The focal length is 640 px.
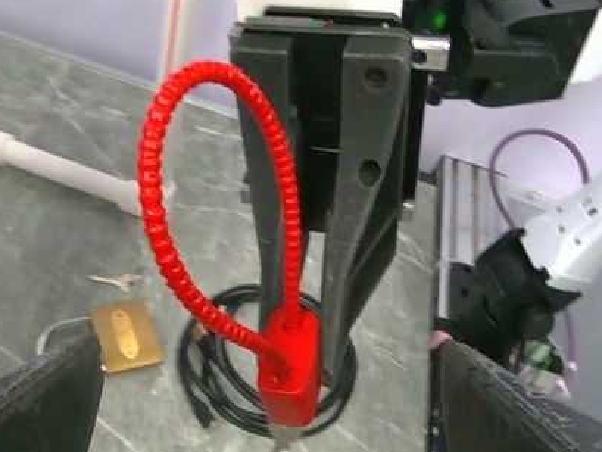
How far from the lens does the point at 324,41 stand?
0.225 meters

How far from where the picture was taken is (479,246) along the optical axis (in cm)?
77.4

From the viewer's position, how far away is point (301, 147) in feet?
0.806

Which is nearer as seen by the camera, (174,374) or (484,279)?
(174,374)

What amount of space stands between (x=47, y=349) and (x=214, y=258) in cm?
18.8

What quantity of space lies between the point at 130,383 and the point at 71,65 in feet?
1.420

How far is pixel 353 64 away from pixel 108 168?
529mm

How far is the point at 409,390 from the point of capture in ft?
2.018

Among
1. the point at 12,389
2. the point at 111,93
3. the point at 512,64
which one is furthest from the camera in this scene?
the point at 111,93

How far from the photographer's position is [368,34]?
0.220 meters

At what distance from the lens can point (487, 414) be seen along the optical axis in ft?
0.356

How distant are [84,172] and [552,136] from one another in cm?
57.8

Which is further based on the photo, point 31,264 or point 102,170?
point 102,170

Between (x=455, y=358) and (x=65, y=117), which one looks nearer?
(x=455, y=358)

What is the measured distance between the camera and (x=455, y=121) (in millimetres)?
836

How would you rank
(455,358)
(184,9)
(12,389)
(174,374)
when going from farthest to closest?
(174,374)
(184,9)
(455,358)
(12,389)

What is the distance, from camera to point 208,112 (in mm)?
802

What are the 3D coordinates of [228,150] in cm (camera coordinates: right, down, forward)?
(-8.6, -8.8, 76.7)

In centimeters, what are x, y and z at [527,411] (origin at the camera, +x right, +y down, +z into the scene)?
(3.5, 2.9, 9.7)

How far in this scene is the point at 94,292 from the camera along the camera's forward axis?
1.931ft

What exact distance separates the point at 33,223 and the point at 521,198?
61.2 cm

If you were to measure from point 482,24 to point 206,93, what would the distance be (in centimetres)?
57.6

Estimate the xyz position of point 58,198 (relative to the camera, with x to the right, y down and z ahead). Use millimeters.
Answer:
(-248, -28, 648)
